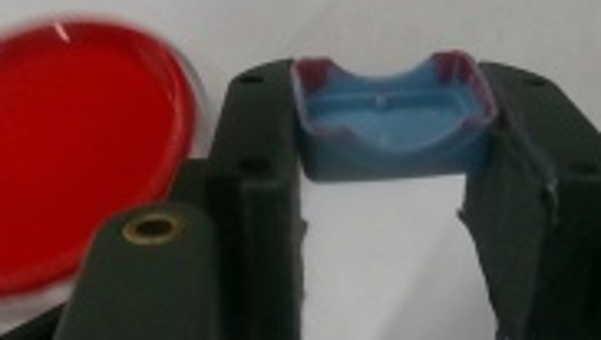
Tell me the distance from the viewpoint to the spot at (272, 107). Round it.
Estimated at 9 centimetres.
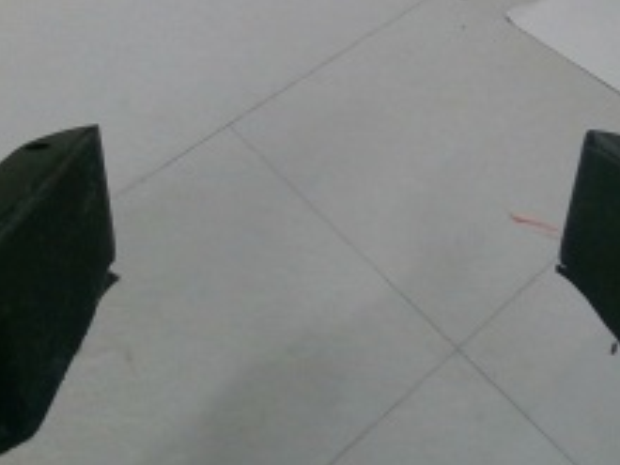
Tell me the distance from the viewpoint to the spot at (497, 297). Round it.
Estimated at 15 centimetres.
